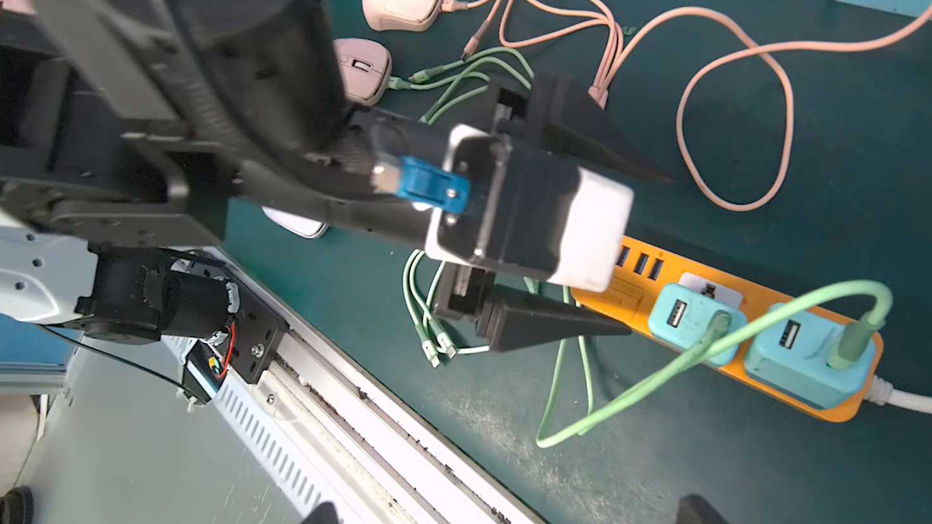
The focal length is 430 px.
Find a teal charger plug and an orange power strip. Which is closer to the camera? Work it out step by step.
Teal charger plug: pixel (788, 352), depth ≈ 18.1 cm
Orange power strip: pixel (652, 267), depth ≈ 25.6 cm
Compare the depths: 18.1 < 25.6
Closer to the camera: teal charger plug
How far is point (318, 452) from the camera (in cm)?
38.9
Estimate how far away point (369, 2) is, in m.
0.444
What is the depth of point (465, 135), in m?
0.135
